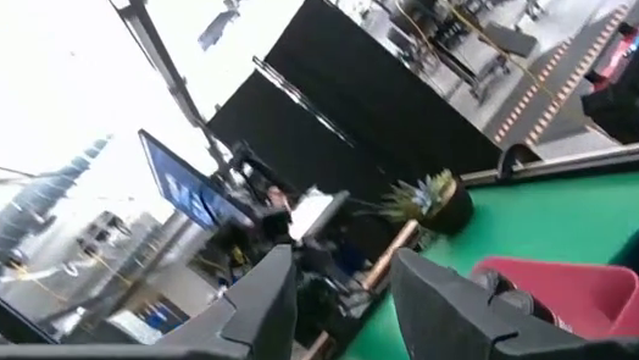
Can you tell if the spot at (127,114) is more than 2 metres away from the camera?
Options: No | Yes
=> Yes
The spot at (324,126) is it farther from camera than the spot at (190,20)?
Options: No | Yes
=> No
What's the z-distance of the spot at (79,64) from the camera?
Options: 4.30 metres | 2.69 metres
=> 2.69 metres
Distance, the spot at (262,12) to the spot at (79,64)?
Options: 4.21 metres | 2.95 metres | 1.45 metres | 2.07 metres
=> 1.45 metres
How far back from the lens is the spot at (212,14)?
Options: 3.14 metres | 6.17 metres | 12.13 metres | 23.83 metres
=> 3.14 metres
